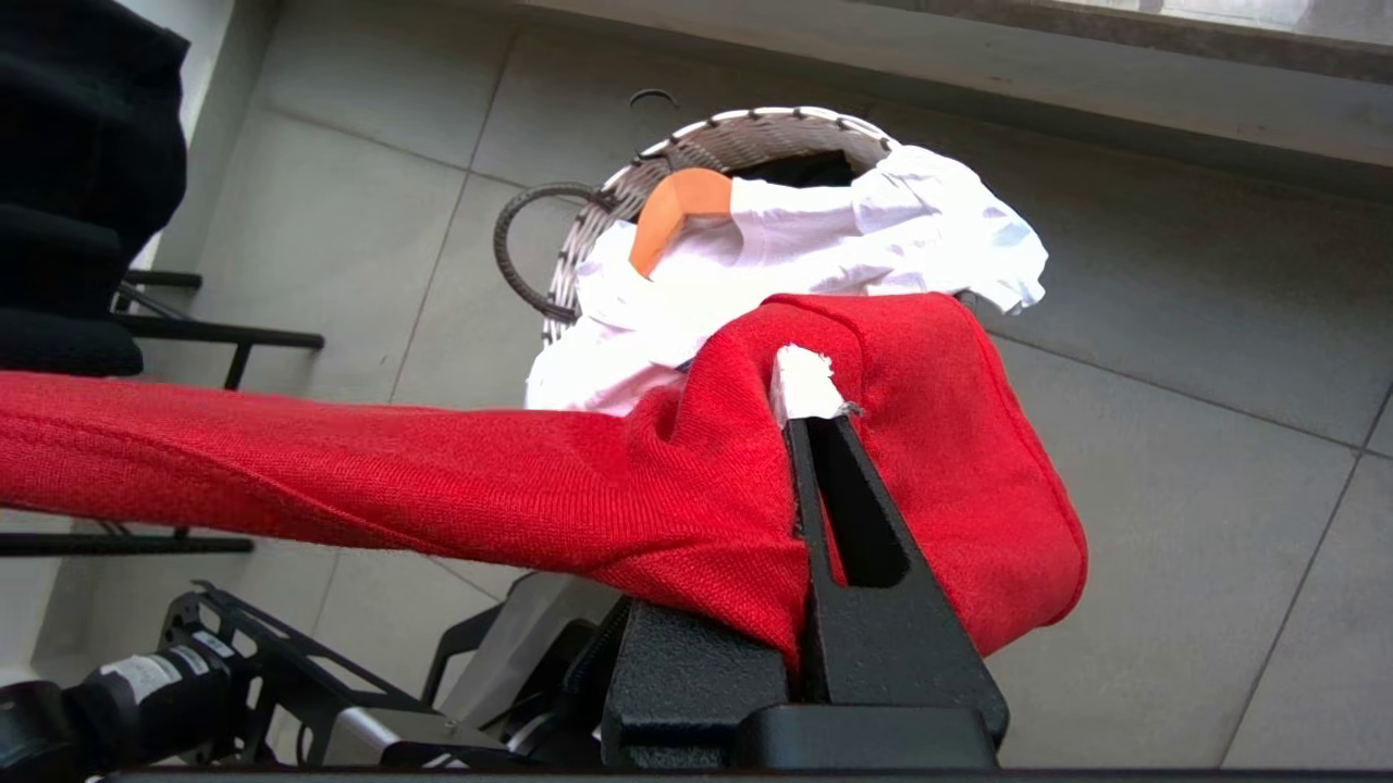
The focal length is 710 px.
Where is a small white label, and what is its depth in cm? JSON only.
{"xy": [205, 637], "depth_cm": 62.5}
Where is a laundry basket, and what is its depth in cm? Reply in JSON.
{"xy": [737, 139], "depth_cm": 63.5}
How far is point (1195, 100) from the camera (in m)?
0.651
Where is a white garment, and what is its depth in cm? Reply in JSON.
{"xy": [911, 232], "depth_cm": 52.5}
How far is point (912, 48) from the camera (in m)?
0.751
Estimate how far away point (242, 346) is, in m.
1.168
